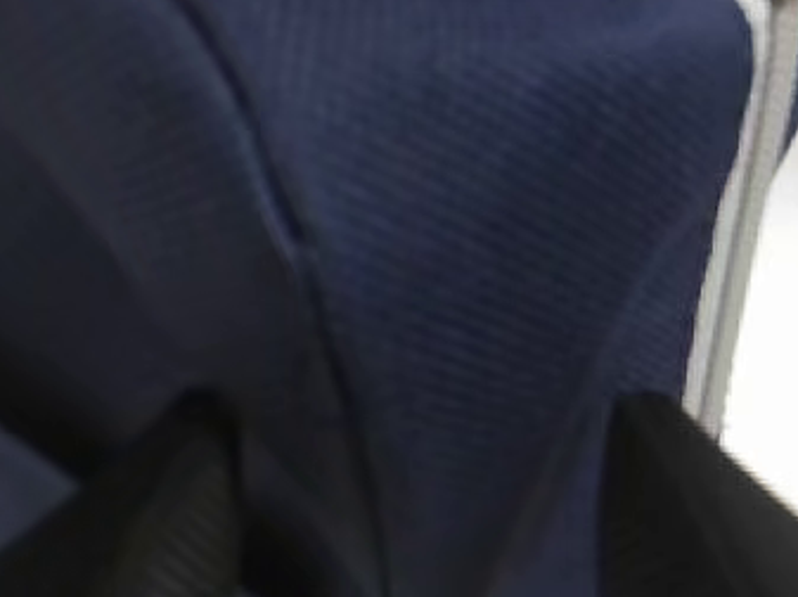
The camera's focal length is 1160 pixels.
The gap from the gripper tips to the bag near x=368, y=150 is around 0.050 meters.
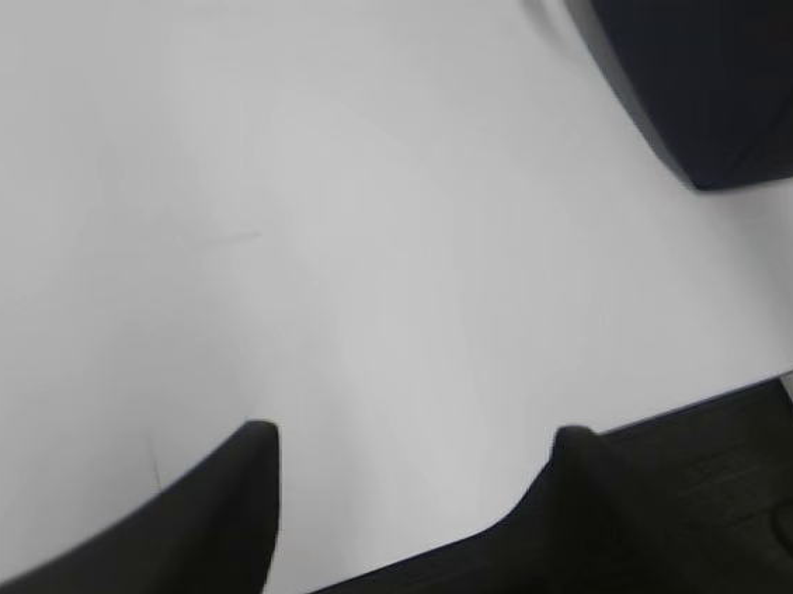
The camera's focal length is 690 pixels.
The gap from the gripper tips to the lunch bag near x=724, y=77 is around 0.351 meters.
